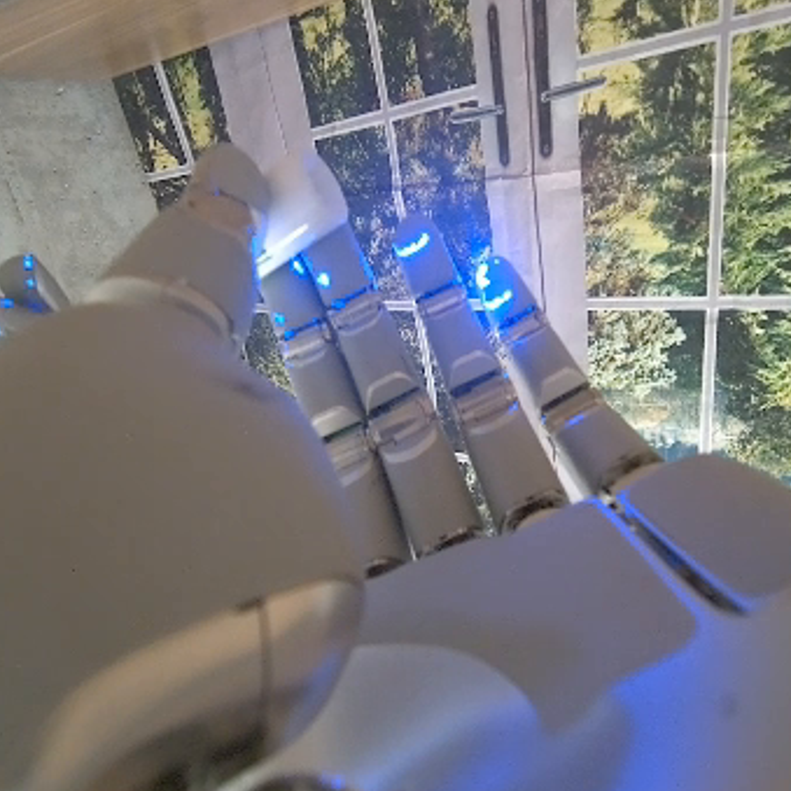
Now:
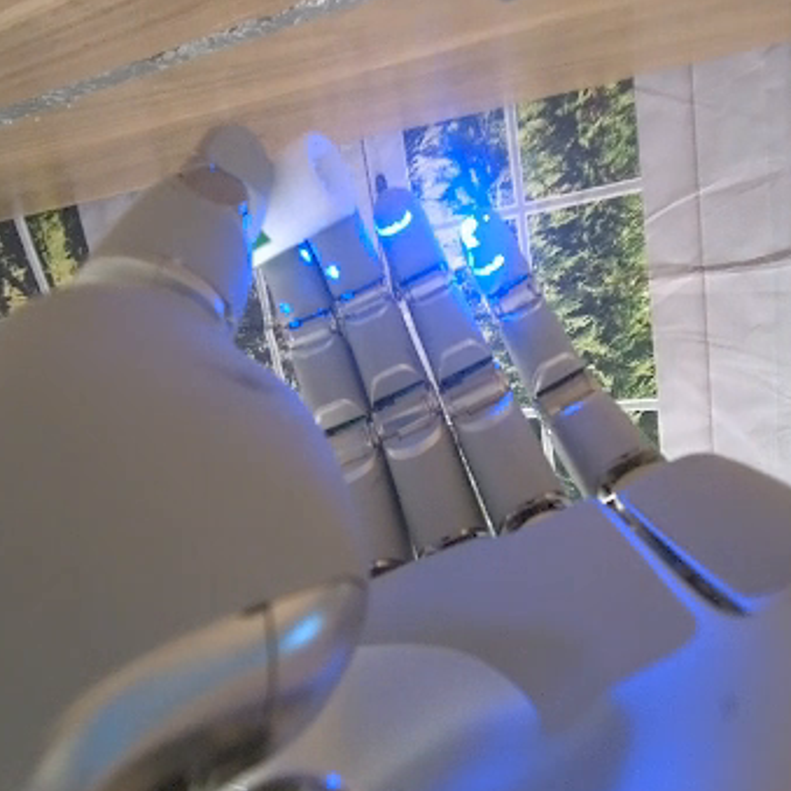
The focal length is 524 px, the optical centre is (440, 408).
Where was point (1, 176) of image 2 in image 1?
[134, 7]
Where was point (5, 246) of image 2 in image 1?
[147, 95]
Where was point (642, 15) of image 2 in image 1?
out of view
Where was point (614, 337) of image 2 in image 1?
out of view
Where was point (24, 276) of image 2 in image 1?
[165, 128]
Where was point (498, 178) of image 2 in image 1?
out of view
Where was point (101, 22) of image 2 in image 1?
out of view
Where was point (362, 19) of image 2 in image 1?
out of view
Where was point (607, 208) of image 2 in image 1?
out of view
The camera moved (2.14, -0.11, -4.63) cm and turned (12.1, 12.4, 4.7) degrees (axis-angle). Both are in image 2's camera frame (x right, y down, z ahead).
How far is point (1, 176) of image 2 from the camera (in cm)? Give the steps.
In image 1: (134, 7)
Lens distortion: small, but non-square pixels can throw off triangulation
Depth ≈ 50.6 cm
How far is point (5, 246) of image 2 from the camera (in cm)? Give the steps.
In image 1: (147, 95)
Lens distortion: small, but non-square pixels can throw off triangulation
Depth ≈ 75.1 cm
